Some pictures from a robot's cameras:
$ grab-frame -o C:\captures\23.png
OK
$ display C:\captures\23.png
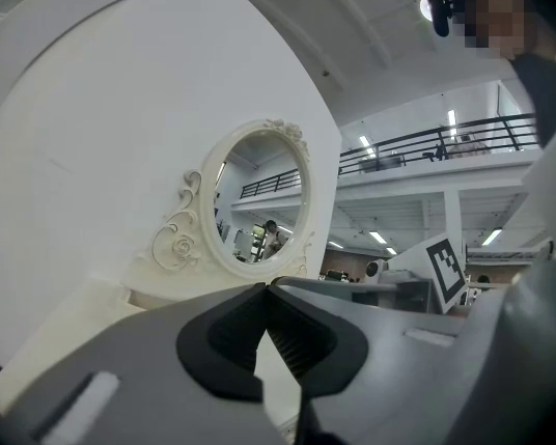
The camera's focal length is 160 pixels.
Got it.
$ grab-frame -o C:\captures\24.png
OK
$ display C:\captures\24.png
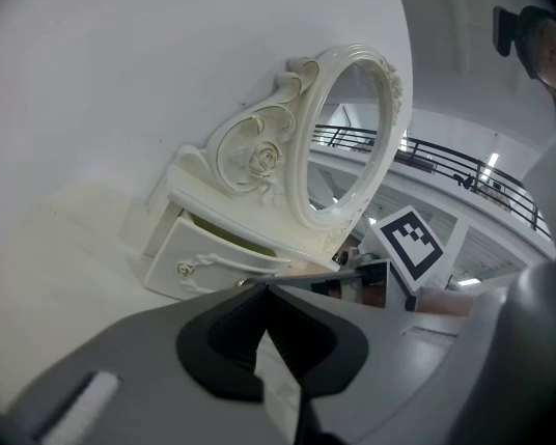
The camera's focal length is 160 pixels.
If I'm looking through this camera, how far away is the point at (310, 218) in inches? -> About 17.9 in
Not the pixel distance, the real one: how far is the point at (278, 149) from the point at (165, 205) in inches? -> About 8.9 in
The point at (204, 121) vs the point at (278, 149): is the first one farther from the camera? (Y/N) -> N
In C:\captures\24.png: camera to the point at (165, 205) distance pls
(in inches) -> About 4.8 in
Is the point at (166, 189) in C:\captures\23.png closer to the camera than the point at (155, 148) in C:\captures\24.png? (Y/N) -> N
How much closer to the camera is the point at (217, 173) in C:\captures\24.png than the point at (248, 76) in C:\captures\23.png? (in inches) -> 13.2 in
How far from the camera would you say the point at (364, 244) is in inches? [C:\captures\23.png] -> About 224.4 in
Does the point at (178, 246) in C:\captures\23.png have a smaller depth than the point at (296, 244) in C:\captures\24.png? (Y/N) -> Y
